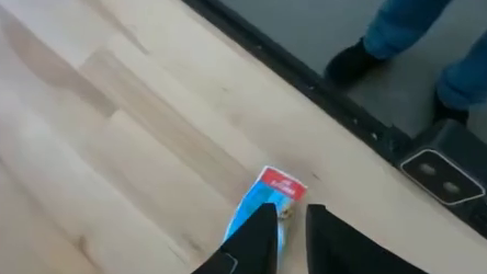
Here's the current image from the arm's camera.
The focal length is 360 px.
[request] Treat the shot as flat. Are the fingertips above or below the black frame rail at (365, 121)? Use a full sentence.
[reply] In the shot, the fingertips are below the black frame rail at (365, 121).
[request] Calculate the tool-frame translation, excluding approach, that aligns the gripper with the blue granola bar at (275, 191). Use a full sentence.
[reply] The sideways and vertical offset from the gripper's axis to the blue granola bar at (275, 191) is 0.1 centimeters to the right and 4.5 centimeters down.
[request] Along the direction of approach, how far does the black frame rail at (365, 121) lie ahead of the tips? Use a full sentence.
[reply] The along-axis distance from the fingertips to the black frame rail at (365, 121) works out to 16.0 centimeters.
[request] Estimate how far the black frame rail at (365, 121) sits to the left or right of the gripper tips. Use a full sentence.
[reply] The off-center distance of the black frame rail at (365, 121) from the gripper centerline is 6.9 centimeters to the right.
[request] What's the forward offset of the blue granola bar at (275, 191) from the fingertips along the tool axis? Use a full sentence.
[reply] The along-axis distance from the fingertips to the blue granola bar at (275, 191) works out to 11.3 centimeters.
